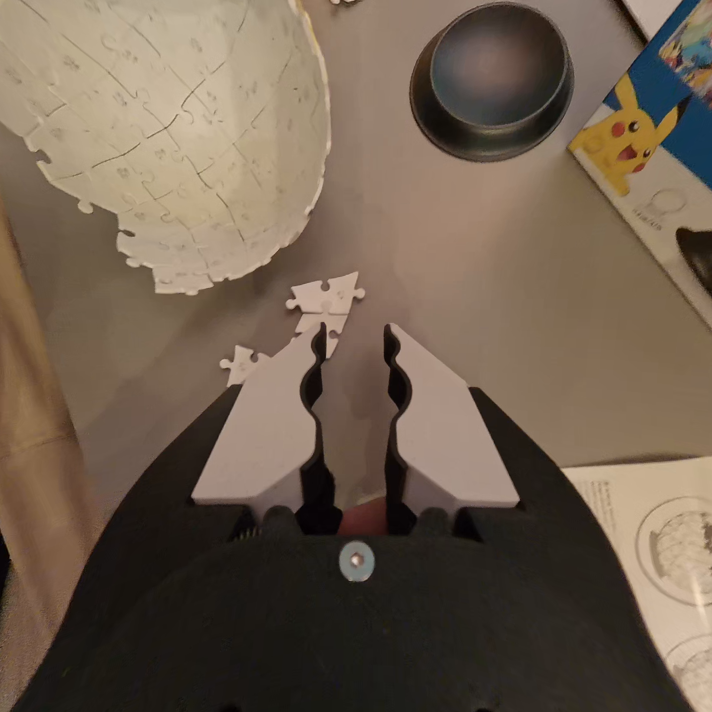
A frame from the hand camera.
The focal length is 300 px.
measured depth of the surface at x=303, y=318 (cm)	17.9
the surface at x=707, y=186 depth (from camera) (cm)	12.4
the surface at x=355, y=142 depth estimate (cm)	18.3
